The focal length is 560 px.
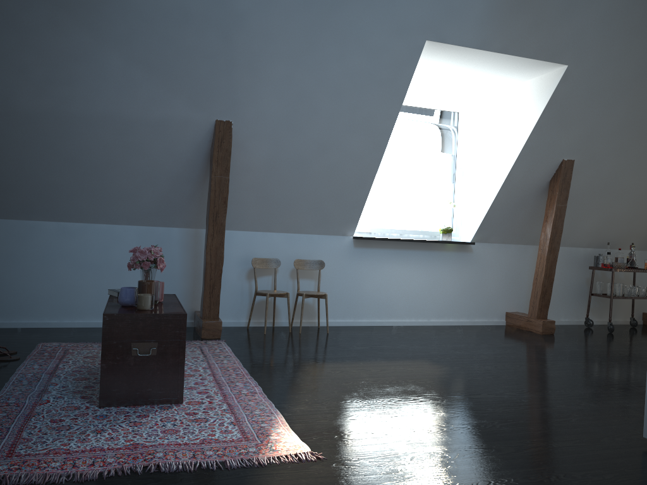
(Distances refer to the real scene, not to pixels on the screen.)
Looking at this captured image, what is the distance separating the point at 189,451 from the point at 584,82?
15.6 ft

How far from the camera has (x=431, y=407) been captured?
3183 mm

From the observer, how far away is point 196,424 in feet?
8.89

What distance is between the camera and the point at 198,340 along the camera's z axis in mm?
4738

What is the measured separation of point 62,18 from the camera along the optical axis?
153 inches

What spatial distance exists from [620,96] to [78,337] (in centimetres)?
544

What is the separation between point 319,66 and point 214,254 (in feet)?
5.96

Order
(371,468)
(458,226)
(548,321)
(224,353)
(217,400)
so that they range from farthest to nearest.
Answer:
(458,226)
(548,321)
(224,353)
(217,400)
(371,468)

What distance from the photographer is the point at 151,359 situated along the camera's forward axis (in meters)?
2.97

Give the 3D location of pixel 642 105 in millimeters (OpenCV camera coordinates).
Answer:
(3161, -1357, 5556)

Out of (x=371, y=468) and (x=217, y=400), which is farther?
(x=217, y=400)

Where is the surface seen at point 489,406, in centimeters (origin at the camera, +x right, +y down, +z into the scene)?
(97, 95, 326)

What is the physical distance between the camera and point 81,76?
419 cm

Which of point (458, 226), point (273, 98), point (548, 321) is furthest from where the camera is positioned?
point (458, 226)

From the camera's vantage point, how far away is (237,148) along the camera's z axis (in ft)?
16.1

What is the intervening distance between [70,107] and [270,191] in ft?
6.02

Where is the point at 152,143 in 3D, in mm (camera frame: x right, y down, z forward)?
(-1432, -834, 4693)

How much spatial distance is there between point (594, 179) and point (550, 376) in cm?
293

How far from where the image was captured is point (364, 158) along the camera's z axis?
5.28 meters

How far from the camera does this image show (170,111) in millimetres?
4536

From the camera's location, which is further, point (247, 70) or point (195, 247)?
point (195, 247)

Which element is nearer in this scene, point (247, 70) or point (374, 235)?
point (247, 70)

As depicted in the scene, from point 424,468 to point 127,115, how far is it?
139 inches
